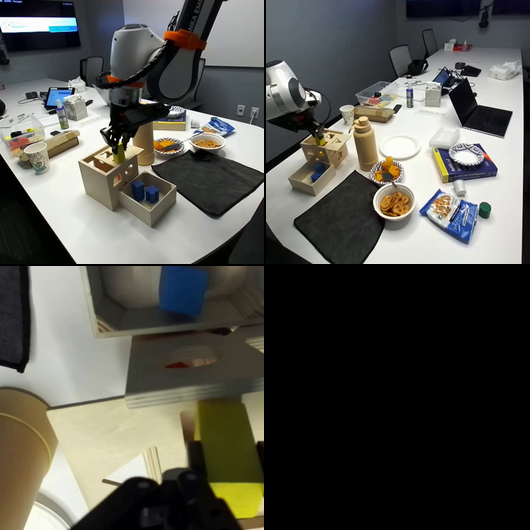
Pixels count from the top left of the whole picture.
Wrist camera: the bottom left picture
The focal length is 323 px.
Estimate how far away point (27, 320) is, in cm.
28.7
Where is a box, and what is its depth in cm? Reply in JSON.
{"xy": [237, 371], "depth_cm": 18.3}
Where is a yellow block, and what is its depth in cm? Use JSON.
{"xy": [230, 447], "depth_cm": 16.1}
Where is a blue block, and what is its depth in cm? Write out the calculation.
Pixel: (184, 290)
Opposite edges: (159, 287), (204, 295)
Apparent span = √((204 - 159)² + (295 - 287)²) = 46 px
Real span ≈ 3.2 cm
Distance from the camera = focal length × real span / apparent span = 323 × 3.2 / 46 = 22.5 cm
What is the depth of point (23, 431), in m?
0.289
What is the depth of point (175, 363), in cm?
21.6
